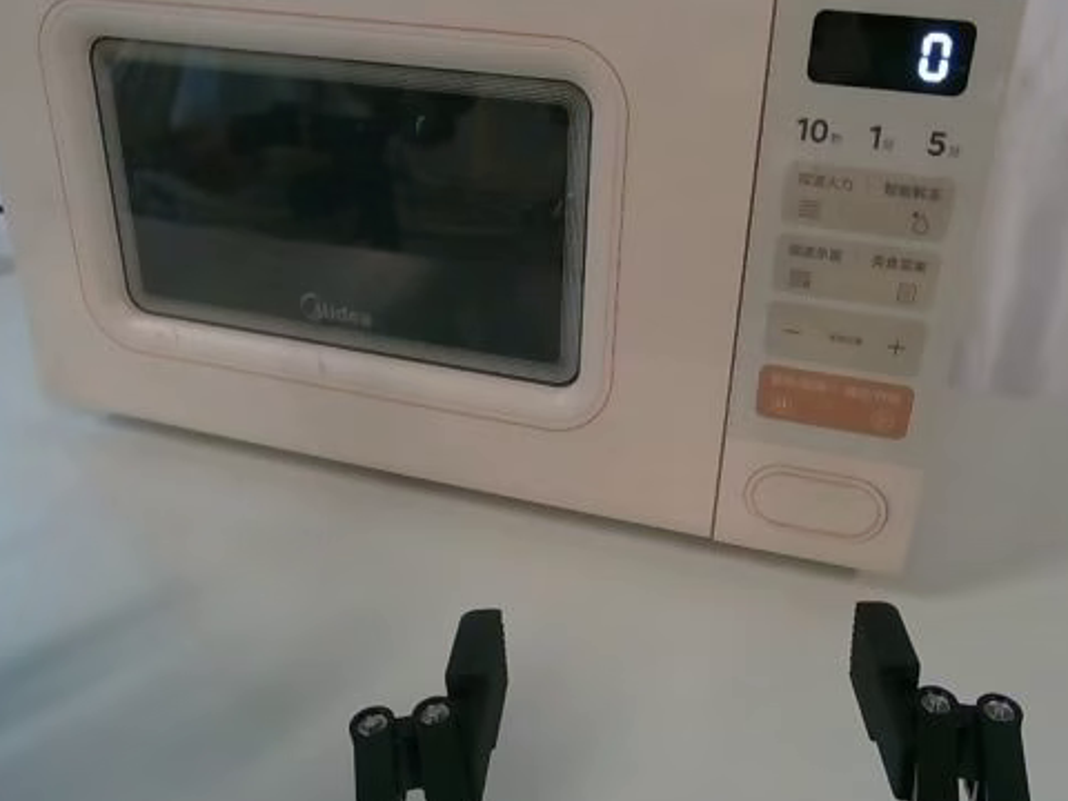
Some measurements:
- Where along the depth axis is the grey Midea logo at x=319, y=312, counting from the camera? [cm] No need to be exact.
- I'd estimate 39 centimeters.
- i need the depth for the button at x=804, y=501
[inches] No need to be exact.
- The button at x=804, y=501 sits about 14 inches away.
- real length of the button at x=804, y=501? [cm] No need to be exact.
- My estimate is 6 centimeters.
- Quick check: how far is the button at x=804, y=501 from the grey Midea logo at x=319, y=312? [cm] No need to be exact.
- roughly 23 centimeters
